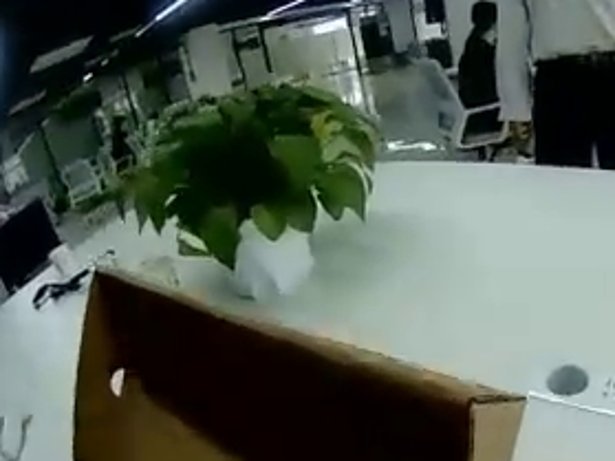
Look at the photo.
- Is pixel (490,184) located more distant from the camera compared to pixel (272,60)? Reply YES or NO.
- NO
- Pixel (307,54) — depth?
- Roughly 564.6 centimeters
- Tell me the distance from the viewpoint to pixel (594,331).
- Roughly 39.9 centimeters
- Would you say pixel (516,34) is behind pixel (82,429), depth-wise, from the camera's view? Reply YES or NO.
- YES
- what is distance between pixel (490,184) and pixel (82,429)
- Roughly 80.1 centimeters
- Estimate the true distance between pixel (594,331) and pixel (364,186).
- Roughly 34.2 centimeters
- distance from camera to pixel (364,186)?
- Roughly 61.5 centimeters
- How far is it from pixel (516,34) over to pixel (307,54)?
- Roughly 473.5 centimeters
